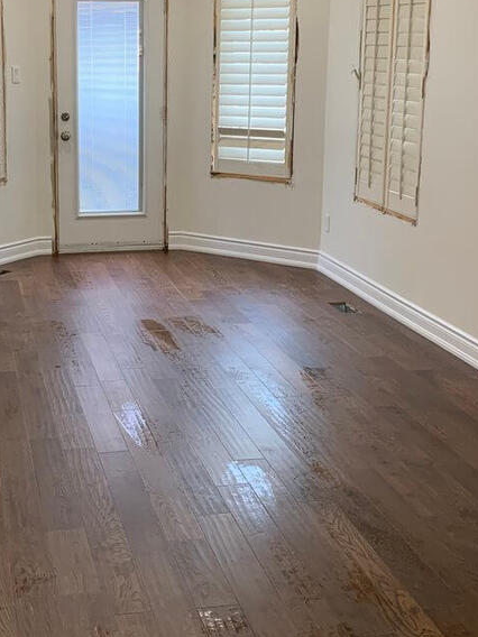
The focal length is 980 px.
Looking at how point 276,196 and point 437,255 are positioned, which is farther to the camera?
point 276,196

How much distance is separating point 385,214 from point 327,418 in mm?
1940

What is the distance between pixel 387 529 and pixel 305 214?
149 inches

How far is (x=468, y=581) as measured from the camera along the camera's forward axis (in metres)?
3.02

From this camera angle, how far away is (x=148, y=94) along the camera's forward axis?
6.97m

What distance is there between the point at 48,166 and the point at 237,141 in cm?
137

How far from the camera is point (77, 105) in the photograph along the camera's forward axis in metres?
6.84

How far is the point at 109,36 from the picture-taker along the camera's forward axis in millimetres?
6813

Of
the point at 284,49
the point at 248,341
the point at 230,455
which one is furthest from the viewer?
the point at 284,49

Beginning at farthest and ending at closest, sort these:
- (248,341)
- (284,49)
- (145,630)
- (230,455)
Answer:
(284,49)
(248,341)
(230,455)
(145,630)

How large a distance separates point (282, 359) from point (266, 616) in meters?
2.27

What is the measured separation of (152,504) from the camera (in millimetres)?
3403

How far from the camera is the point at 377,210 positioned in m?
5.89

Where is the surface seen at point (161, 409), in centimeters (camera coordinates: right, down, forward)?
(-34, 39, 425)

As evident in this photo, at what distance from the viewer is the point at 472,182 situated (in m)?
4.84

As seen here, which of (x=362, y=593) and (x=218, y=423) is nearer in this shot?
(x=362, y=593)

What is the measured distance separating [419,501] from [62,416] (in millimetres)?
1512

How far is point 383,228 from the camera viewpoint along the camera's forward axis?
19.2 ft

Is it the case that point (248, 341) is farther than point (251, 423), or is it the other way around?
point (248, 341)

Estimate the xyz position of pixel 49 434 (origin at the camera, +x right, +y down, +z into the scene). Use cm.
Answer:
(-76, 46, 393)

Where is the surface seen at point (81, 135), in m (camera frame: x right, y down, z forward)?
(-1.14, -1.33, 6.92)

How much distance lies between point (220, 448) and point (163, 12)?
404cm

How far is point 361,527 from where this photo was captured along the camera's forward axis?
3309mm
